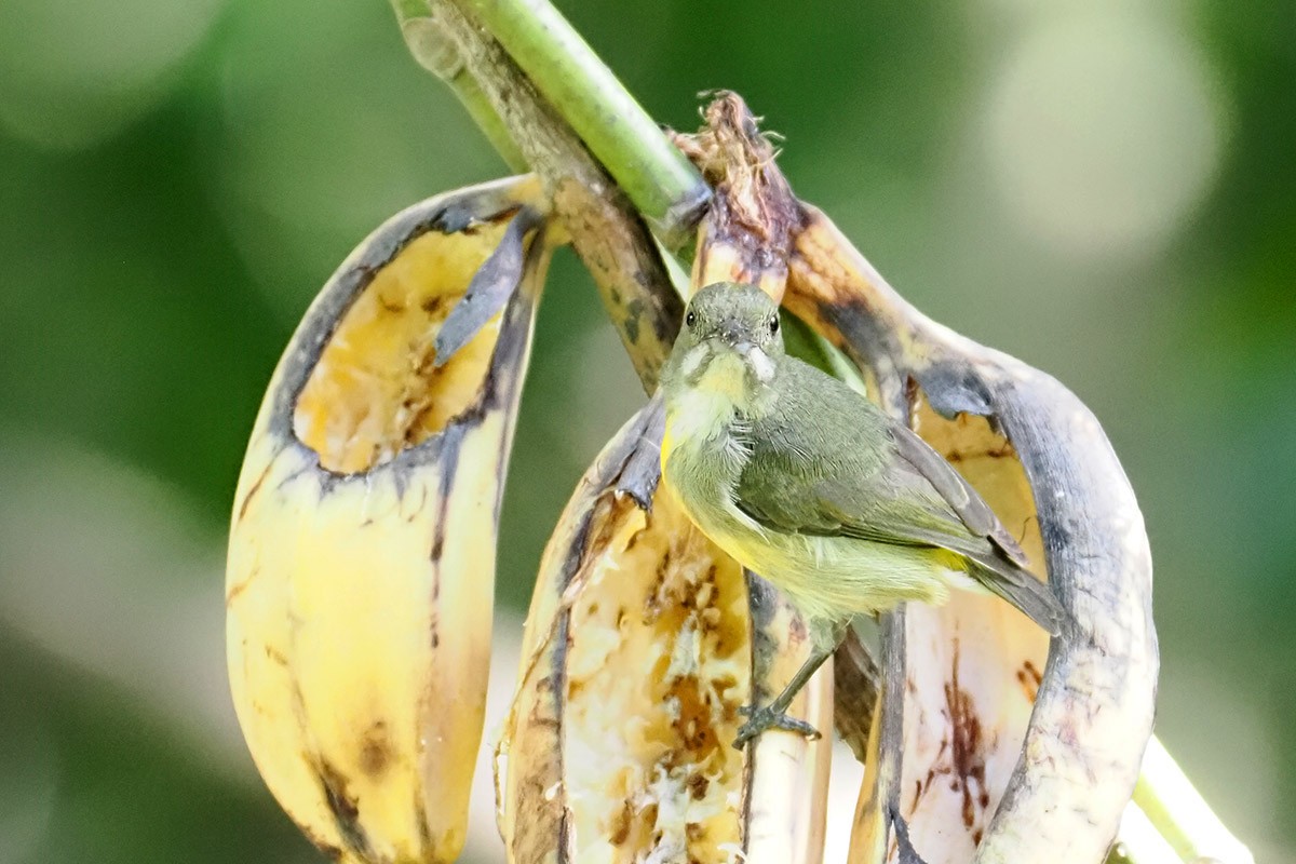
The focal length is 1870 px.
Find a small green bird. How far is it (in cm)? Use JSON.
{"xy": [821, 485], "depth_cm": 29.2}
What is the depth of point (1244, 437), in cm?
36.3
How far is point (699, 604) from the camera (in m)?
0.272
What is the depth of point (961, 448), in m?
0.286
